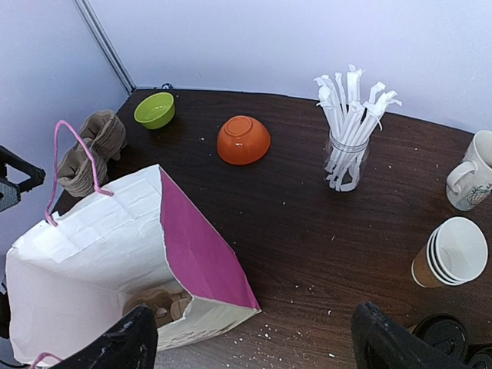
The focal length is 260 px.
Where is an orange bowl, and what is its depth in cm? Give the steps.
Pixel: (243, 140)
Edge pixels: (224, 159), (260, 123)
Size in pixels = √((260 − 224)² + (159 − 123)²) = 51 px
Actual size ≈ 10.6 cm
Depth = focal length × actual size ÷ size in pixels = 260 × 10.6 ÷ 51 = 54.0 cm
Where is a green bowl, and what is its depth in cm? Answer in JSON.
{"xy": [157, 103], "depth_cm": 66.1}
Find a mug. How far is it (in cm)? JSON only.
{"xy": [469, 184], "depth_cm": 32.9}
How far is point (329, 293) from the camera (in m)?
0.37
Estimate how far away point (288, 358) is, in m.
0.33
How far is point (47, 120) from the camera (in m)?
0.56
